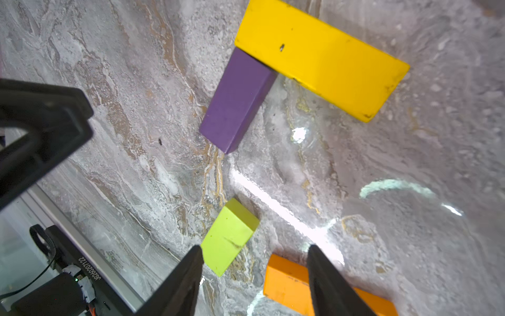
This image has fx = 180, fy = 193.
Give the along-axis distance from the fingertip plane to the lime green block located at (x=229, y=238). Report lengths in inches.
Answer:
1.5 in
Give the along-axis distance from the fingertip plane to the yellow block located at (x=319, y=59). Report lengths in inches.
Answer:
1.8 in
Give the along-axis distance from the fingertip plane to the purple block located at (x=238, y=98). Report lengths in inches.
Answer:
2.3 in
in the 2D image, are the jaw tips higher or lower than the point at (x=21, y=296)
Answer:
Higher
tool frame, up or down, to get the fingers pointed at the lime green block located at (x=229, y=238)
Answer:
Down
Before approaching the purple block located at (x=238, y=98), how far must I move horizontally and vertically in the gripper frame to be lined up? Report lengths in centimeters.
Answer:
Left 1.1 cm, then up 6.7 cm
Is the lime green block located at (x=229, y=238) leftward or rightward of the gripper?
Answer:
Left
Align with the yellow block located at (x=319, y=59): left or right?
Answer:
Right
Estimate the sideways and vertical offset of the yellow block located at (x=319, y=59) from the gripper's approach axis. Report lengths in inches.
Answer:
Right 1.4 in, then up 3.5 in
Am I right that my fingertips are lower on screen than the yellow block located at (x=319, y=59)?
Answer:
Yes
